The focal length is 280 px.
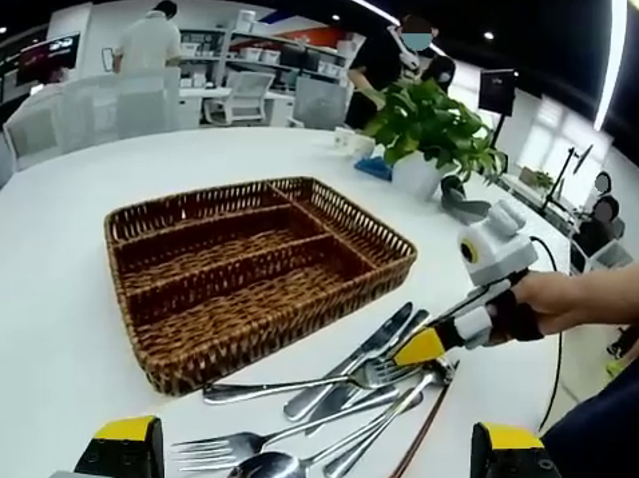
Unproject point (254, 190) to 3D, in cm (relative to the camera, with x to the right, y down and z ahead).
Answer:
(-10.2, -8.0, 43.9)

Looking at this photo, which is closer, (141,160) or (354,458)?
(354,458)

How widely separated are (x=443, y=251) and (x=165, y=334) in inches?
19.01

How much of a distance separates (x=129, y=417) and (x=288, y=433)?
13.2 cm

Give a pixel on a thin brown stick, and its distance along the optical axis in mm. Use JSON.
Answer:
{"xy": [401, 465], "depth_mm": 168}

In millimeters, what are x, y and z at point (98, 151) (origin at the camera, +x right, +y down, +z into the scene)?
(-652, -298, 625)

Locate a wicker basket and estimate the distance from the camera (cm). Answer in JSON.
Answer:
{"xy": [258, 273], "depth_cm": 30.0}

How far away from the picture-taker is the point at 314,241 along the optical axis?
340 millimetres

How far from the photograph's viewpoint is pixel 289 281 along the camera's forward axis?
0.325 meters

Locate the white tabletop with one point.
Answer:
(50,342)

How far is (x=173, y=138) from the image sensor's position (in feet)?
2.580

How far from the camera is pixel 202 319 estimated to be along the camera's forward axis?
0.815ft

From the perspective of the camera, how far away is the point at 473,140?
56.9 centimetres

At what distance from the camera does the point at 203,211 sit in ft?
1.296

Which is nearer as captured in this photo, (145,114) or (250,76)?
(145,114)

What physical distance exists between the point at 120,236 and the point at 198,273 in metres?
0.169

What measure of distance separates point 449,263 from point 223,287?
0.391 m

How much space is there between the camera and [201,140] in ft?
2.585

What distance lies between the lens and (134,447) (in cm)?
5.7

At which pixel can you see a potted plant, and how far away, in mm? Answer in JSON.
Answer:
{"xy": [432, 128], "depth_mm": 584}

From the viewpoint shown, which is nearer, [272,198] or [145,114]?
[272,198]
